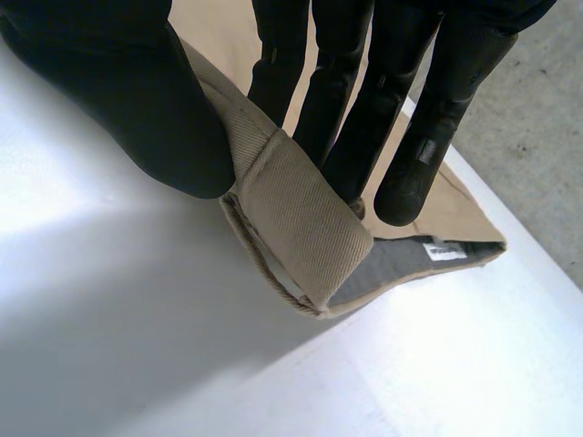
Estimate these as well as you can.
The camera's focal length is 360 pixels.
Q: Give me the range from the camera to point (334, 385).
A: About 0.173 meters
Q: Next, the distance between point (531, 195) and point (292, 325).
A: About 0.577 meters
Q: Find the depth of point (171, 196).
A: About 0.179 meters
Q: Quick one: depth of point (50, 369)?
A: About 0.113 meters
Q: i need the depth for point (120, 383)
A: About 0.121 meters
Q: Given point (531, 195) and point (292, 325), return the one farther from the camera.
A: Point (531, 195)
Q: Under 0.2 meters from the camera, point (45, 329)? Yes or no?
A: Yes
